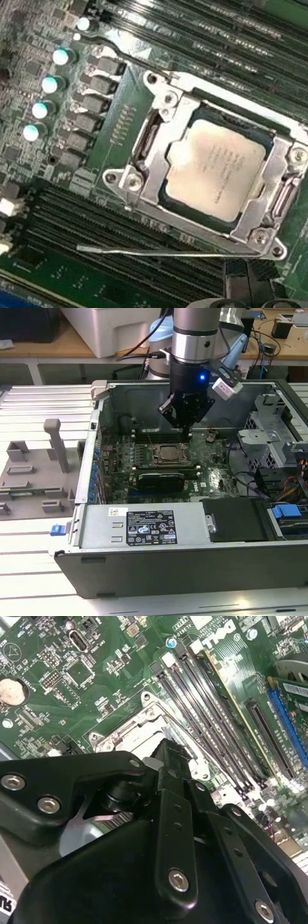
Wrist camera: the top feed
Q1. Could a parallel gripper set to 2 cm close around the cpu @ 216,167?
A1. no

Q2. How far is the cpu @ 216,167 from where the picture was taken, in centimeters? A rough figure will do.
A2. 22 cm

